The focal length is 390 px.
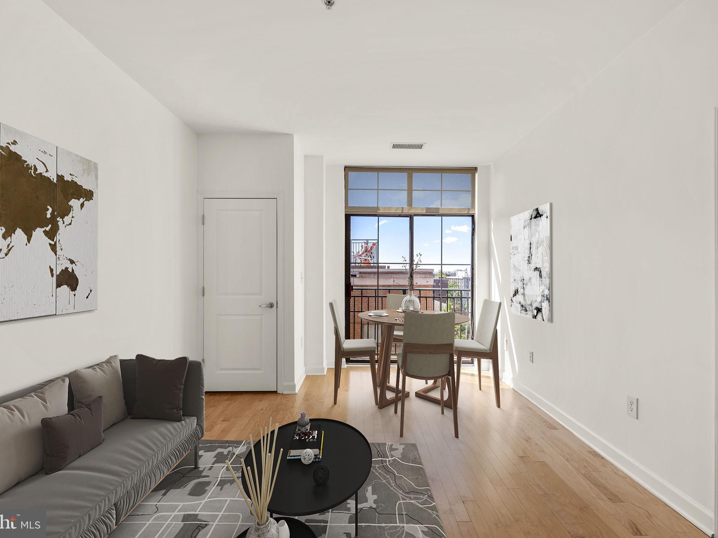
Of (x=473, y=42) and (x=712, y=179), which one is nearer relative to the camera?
(x=712, y=179)

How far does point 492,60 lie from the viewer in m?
2.65

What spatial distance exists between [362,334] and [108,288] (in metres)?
3.47

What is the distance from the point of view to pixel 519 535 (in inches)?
76.6

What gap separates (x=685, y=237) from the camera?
211 cm

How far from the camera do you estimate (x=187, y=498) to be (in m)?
2.26

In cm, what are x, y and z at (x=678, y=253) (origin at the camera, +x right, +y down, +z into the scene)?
(178, -9, 215)

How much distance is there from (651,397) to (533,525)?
1.10 m

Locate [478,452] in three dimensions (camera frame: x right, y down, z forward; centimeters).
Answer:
(88, 136, 287)

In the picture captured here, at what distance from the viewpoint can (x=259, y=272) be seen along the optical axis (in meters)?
4.20

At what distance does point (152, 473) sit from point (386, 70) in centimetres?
291

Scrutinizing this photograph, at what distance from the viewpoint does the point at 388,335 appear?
153 inches

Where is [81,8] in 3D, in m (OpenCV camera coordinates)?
(-1.54, -1.45, 2.17)

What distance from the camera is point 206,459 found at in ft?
8.92

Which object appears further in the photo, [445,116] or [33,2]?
[445,116]

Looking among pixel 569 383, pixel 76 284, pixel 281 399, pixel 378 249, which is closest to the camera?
pixel 76 284

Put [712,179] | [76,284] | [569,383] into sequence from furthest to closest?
[569,383], [76,284], [712,179]

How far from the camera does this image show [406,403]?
3926mm

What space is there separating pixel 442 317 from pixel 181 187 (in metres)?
2.79

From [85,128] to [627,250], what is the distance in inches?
142

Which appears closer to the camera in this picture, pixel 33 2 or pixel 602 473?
pixel 33 2

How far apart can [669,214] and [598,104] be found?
1.10 metres

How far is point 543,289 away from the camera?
3659 millimetres
